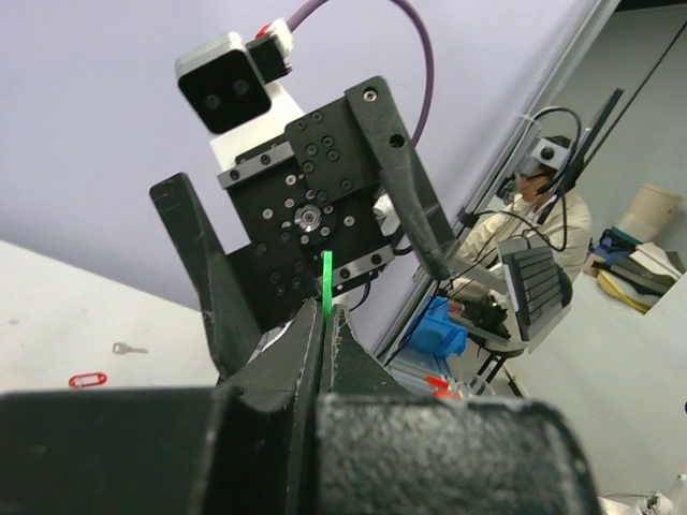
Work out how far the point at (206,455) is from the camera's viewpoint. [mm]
34 millimeters
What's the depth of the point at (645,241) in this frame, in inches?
102.7 inches
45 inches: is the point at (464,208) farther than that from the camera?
no
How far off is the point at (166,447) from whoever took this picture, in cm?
3.1 centimeters
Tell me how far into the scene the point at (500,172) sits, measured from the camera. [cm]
75.3 centimeters
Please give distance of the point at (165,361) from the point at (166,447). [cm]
73.9 centimeters
